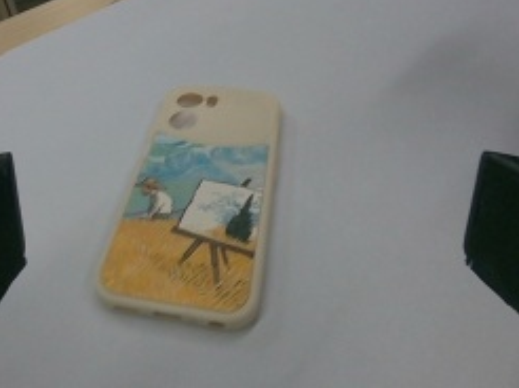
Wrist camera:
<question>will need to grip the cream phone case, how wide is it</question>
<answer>Probably around 8.2 centimetres.</answer>
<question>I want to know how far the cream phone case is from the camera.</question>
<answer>I'd say 23.0 centimetres.</answer>
